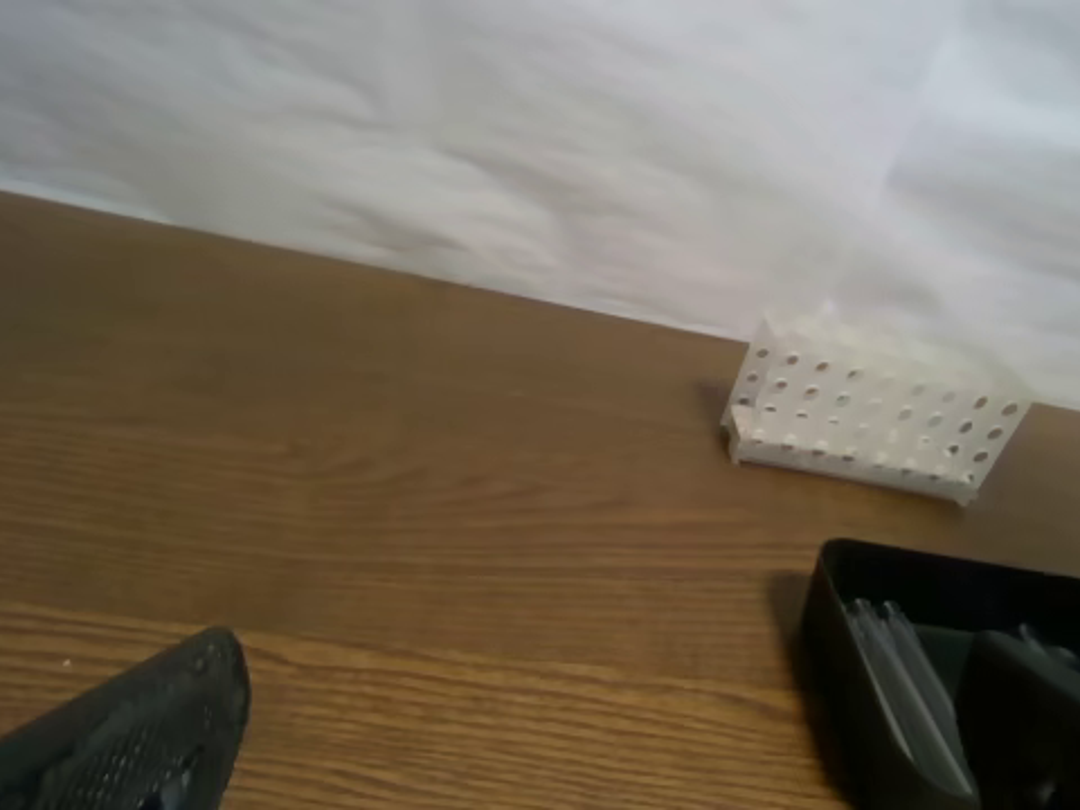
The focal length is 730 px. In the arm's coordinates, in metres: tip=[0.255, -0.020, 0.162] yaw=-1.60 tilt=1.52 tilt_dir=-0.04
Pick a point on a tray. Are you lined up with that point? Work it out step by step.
Tray: at (826, 662)
Where the gripper would land if it went straight down: below the image
Gap right in the image ~ 0.138 m
Gap up in the image ~ 0.167 m
Image right, in the arm's axes = (cos(yaw), sin(yaw)) = (cos(-1.60), sin(-1.60)) = (-0.029, -1.000)
Image up, in the arm's axes = (-sin(yaw), cos(yaw)) = (1.000, -0.029)
Move = gap right * image right + gap up * image up = 0.138 * (-0.029, -1.000) + 0.167 * (1.000, -0.029) = (0.163, -0.143) m
Target = tip + move = (0.255, -0.020) + (0.163, -0.143) = (0.418, -0.163) m
Length of the move = sqrt(0.163**2 + (-0.143)**2) = 0.217 m
Lined up (within 0.02 m)? 0.217 >= 0.02, so no
